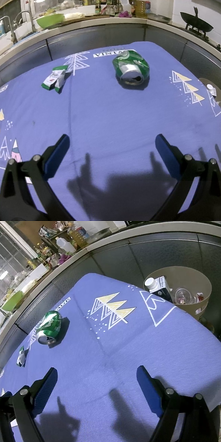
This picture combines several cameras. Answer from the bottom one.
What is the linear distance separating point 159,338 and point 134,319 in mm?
65

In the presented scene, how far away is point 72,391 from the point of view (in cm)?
18.3

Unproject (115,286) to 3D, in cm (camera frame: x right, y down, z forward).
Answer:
(1.7, -13.0, 31.2)

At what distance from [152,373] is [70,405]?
0.501ft

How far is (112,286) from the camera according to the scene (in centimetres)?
31.7

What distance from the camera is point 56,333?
0.902 feet

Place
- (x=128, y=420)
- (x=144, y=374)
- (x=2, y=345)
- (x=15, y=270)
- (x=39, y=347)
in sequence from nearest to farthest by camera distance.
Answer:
(x=144, y=374), (x=128, y=420), (x=39, y=347), (x=2, y=345), (x=15, y=270)

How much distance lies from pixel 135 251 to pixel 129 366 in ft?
1.981

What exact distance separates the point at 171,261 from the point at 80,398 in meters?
0.613

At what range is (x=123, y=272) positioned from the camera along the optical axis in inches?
28.42

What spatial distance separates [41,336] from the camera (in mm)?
256

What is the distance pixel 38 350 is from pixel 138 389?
0.333 meters

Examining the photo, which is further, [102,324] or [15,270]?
[15,270]

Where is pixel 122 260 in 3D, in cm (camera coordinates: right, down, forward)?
(8.7, -45.0, 62.6)

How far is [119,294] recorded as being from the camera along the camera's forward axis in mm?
278

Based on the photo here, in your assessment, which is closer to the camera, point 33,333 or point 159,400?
point 159,400

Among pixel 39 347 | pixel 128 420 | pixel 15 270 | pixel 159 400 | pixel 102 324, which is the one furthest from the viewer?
pixel 15 270

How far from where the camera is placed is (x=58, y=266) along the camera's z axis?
721 millimetres

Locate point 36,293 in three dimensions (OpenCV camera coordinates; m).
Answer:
(-0.460, -0.257, 0.593)

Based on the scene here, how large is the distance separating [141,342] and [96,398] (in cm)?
11.4

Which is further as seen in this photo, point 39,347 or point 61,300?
point 61,300

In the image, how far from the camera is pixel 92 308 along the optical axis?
0.986 feet

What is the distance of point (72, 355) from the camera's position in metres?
0.235
